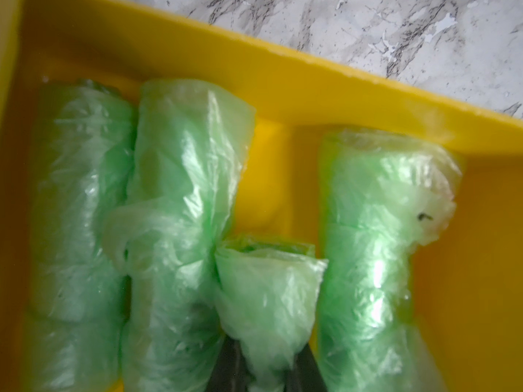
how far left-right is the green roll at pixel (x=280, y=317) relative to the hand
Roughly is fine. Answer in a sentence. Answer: My estimate is 6 millimeters right.
